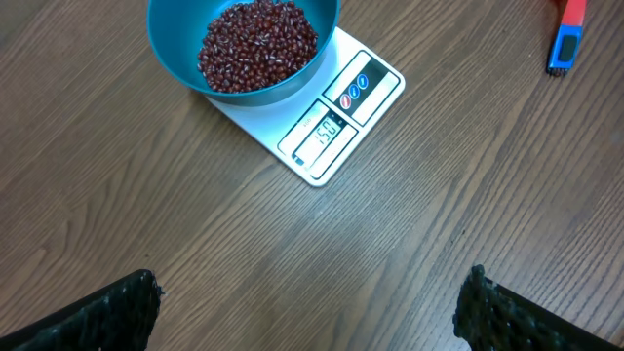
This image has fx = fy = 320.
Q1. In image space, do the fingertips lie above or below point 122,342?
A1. Above.

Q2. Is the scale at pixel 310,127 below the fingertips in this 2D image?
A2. No.

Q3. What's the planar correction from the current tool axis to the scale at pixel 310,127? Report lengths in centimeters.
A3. 0.3 centimeters left and 2.6 centimeters down.

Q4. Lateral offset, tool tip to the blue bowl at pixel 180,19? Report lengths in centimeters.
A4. 12.7 centimeters left.

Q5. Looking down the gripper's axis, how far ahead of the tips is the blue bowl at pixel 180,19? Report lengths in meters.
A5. 0.267 meters.

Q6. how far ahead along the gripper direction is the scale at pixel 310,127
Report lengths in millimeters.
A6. 245 millimeters.

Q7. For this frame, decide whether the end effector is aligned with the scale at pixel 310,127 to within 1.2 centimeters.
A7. No.

